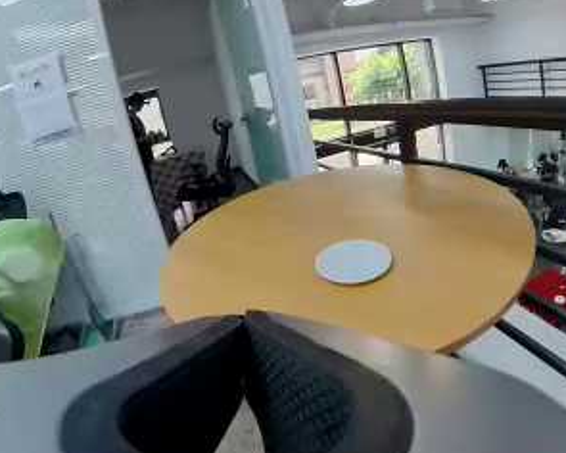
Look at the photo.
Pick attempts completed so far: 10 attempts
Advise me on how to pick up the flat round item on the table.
Grip it gently by its edge.
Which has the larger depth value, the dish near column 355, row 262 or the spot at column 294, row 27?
spot at column 294, row 27
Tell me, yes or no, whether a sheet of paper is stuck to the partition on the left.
Yes, a sheet of paper is stuck to the partition on the left.
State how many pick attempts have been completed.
So far, 10 attempts have been completed.
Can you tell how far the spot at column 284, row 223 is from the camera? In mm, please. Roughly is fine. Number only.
846
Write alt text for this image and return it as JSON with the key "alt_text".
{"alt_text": "A gripper's view of a round wooden table with a flat pale disc on it, in a bright office with glass partitions and a dark railing."}
